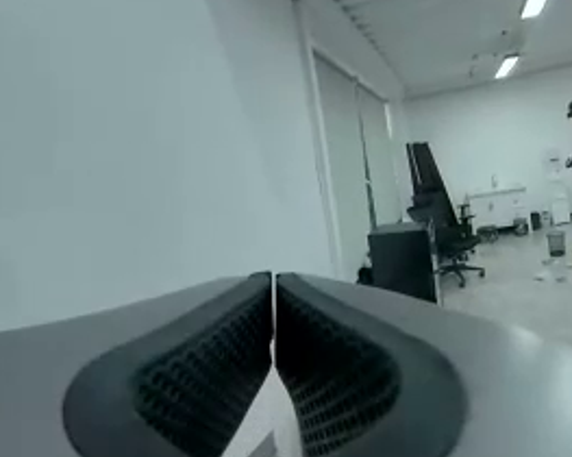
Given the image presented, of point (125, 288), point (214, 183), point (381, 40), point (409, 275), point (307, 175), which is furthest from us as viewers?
point (381, 40)

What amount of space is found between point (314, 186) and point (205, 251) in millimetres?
992

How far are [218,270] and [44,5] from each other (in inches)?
38.66

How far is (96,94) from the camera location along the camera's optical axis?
28.91 inches

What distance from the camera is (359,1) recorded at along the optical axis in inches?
89.47

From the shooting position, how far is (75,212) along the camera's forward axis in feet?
2.367

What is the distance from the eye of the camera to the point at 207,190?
3.741ft

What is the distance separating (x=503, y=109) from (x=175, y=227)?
5.482 metres

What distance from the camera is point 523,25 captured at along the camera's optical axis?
9.414ft

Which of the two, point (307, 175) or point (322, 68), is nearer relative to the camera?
point (307, 175)

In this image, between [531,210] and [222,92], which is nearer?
[222,92]

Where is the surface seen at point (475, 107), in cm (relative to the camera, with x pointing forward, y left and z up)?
(465.5, -310.3, 176.0)

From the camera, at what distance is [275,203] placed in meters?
1.544

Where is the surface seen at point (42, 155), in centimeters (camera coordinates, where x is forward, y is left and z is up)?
(63.5, 55.5, 13.0)

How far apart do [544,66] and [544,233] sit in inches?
107.88

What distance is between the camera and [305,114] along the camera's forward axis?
74.53 inches

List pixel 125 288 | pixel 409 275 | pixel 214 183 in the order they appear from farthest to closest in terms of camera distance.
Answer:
pixel 409 275 > pixel 214 183 > pixel 125 288

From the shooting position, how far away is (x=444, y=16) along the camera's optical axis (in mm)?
2634

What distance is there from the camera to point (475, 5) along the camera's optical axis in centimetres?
242.4

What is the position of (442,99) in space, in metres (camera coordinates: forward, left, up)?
(4.836, -2.632, 1.985)

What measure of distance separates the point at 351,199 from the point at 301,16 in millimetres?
1842

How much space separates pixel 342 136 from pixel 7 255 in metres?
2.917
